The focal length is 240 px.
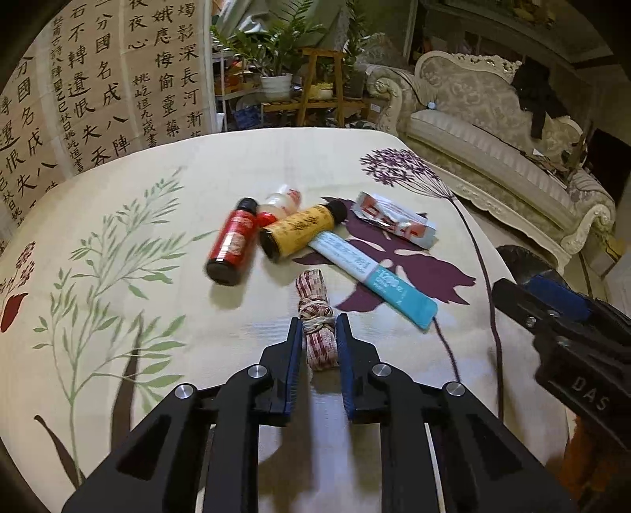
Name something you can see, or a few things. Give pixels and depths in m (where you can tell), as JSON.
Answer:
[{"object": "cream floral cloth", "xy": [196, 166], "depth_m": 0.249}, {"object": "teal tube", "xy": [375, 276], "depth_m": 0.150}, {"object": "calligraphy screen", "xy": [98, 79]}, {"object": "crumpled red-and-white wrapper", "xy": [394, 220], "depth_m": 0.182}, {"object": "yellow bottle", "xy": [299, 231], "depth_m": 0.154}, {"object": "small white bottle", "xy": [282, 201], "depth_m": 0.170}]

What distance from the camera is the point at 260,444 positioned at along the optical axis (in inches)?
3.55

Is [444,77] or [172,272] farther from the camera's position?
[444,77]

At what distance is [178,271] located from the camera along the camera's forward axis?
15.1cm

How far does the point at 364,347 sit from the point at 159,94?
3.195 ft

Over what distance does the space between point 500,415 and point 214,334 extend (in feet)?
0.60

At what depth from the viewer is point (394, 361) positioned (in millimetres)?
122

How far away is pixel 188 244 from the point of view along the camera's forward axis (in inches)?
6.65

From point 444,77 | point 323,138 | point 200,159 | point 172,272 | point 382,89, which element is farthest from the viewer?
point 444,77

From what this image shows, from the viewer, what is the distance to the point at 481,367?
0.388 feet

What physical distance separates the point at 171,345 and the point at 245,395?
0.08 m

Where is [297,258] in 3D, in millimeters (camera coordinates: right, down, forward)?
(-15, -5, 165)

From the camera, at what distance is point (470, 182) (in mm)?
1203

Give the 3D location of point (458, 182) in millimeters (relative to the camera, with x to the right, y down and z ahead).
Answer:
(862, -514, 1254)

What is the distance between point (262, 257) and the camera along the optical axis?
0.538ft

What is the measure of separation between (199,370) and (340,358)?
7.7cm

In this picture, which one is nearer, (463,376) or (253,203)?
(463,376)

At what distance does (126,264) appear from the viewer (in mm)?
151
